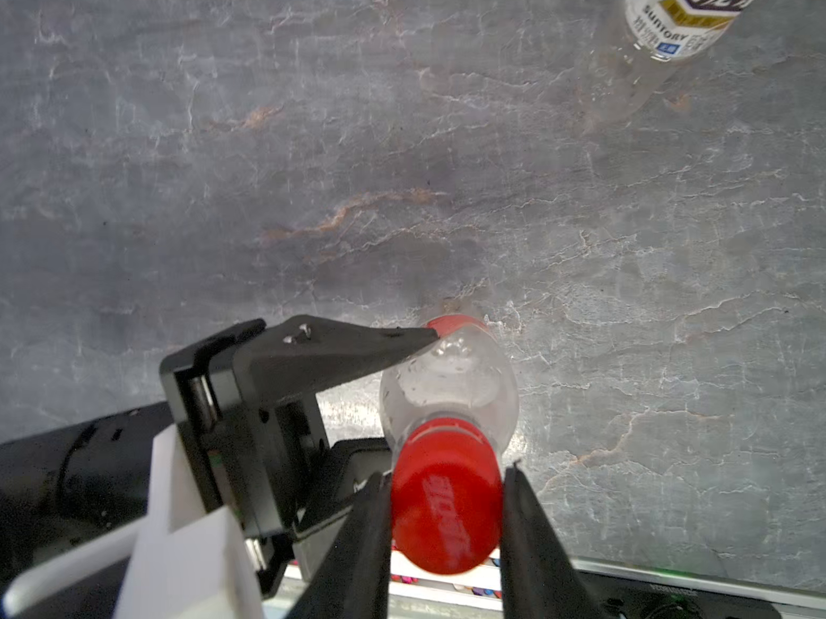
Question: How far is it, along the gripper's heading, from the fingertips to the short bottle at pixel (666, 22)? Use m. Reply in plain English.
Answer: Approx. 0.17 metres.

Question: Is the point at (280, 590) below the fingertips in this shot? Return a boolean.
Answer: True.

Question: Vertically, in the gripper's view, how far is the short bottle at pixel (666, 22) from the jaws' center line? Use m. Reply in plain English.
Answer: Nudge it 0.12 metres up.

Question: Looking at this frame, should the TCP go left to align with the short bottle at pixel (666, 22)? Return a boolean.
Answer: false

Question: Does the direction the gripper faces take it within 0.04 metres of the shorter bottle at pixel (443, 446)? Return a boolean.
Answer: true

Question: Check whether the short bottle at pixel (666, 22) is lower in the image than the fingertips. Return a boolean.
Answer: False.

